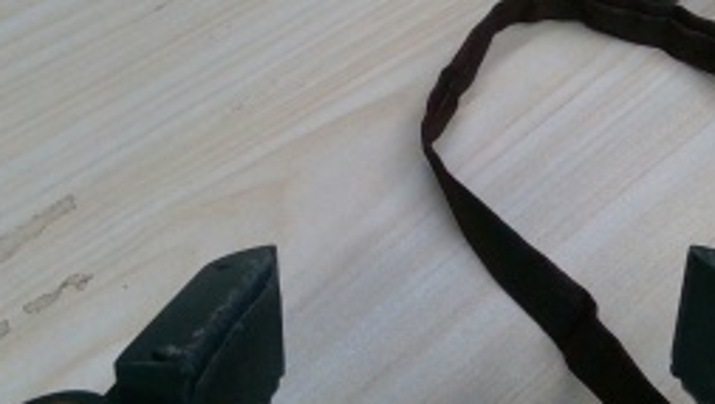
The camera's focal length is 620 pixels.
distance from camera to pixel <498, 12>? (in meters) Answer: 0.186 meters, roughly.
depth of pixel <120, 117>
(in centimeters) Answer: 20.0 centimeters.
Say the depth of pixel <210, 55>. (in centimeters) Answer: Depth: 20.8 centimeters.
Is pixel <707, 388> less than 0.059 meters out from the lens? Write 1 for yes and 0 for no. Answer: 0
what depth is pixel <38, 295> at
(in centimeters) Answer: Somewhere near 17.0 centimeters.
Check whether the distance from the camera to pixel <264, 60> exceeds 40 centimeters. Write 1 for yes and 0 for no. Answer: 0
